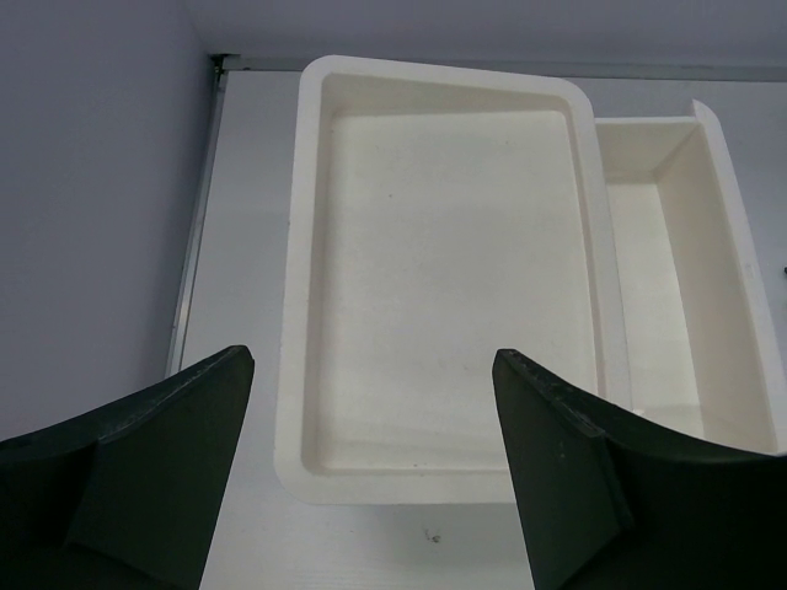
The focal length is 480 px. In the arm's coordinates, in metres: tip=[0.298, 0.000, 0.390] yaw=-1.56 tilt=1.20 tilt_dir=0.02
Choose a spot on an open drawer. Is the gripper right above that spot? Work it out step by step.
Open drawer: at (670, 271)
Where the gripper would land: (382, 405)
Offset right in the picture ~ 0.226 m
Offset up in the picture ~ 0.113 m
Picture right, in the arm's axes = (cos(yaw), sin(yaw)) = (cos(-1.56), sin(-1.56)) = (0.011, -1.000)
Picture up, in the arm's axes = (-sin(yaw), cos(yaw)) = (1.000, 0.011)
Move = offset right * picture right + offset up * picture up = 0.226 * (0.011, -1.000) + 0.113 * (1.000, 0.011) = (0.115, -0.225) m
Goal = tip + move = (0.298, 0.000) + (0.115, -0.225) = (0.413, -0.225) m
Length of the move = sqrt(0.115**2 + (-0.225)**2) = 0.253 m
Lined up (within 0.02 m)? 0.253 >= 0.02, so no
